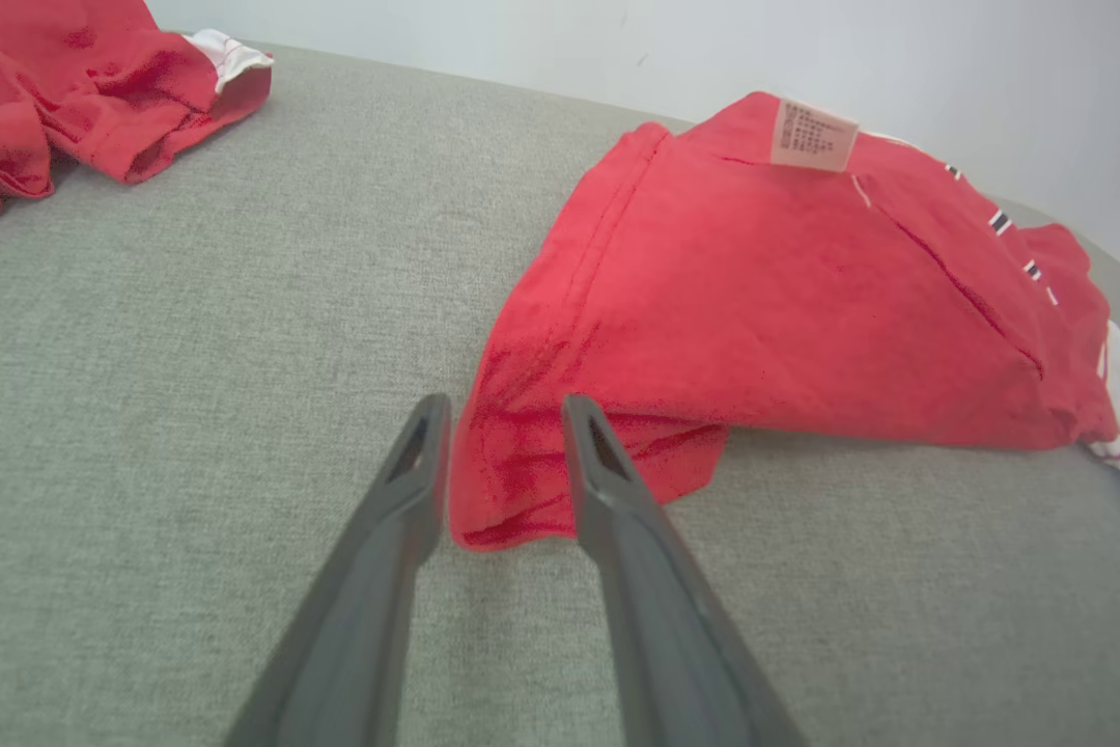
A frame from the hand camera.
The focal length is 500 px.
For the red garment located at (738, 297) to come early in a sideways sweep across the picture, which side should the sweep start on, left or right?
Answer: Right.
Which border of the frame, left or right, lies furthest from the red garment located at (738, 297)?
Answer: Left.
